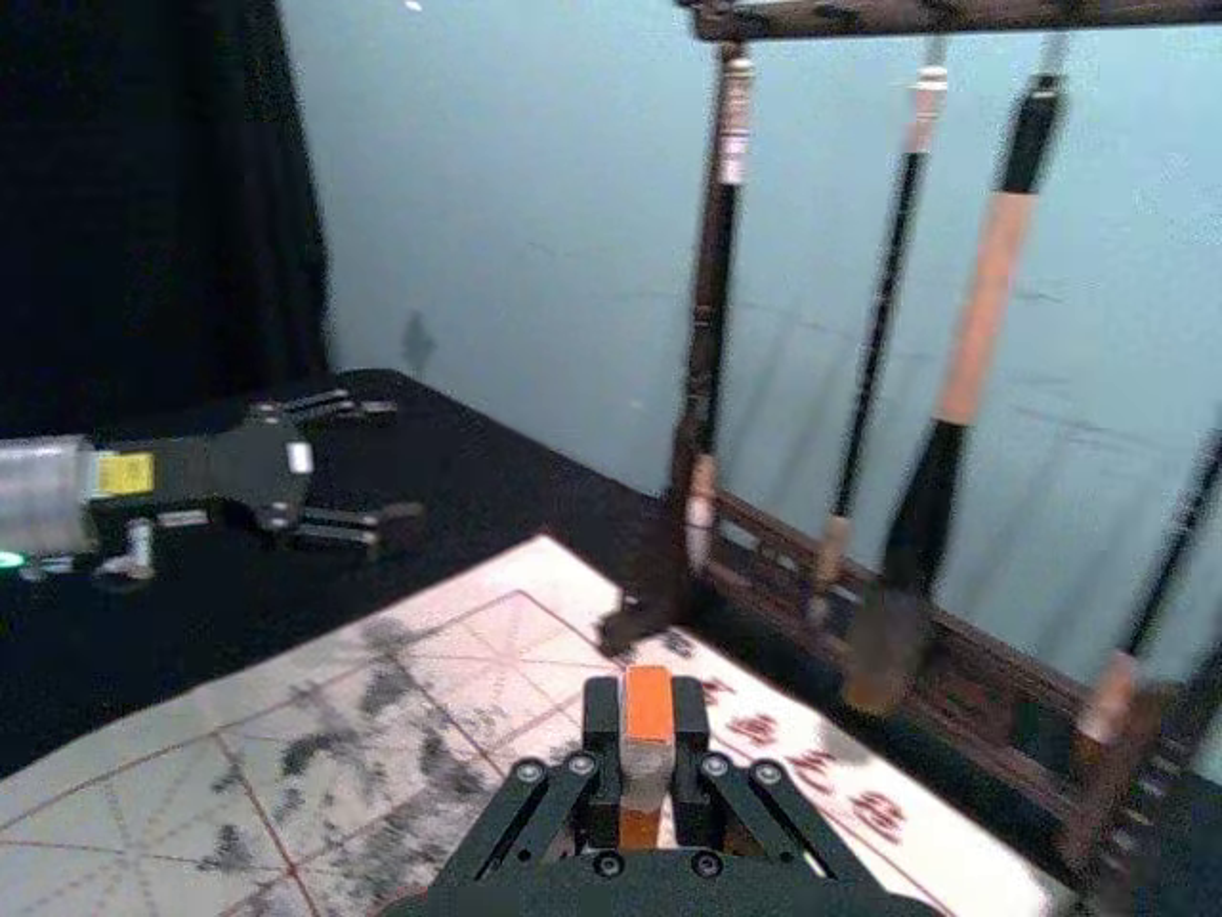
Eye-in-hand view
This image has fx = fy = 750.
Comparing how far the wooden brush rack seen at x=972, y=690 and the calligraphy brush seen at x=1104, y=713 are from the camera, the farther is the wooden brush rack.
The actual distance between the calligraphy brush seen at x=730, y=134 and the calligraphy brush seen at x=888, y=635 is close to 223 mm.
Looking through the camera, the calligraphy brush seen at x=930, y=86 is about 263 mm away.
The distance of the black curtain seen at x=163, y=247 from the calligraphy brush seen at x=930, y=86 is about 853 mm.
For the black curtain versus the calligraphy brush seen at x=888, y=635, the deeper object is the black curtain.
